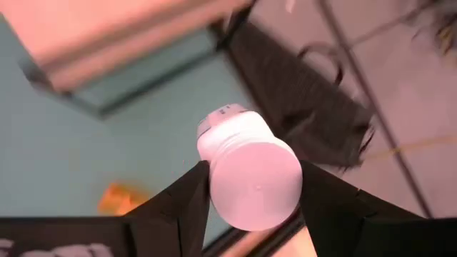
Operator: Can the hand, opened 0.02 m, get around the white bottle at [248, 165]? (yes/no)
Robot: No
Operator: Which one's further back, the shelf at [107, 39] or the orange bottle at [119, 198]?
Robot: The orange bottle
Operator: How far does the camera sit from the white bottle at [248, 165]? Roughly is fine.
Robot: Roughly 0.09 m
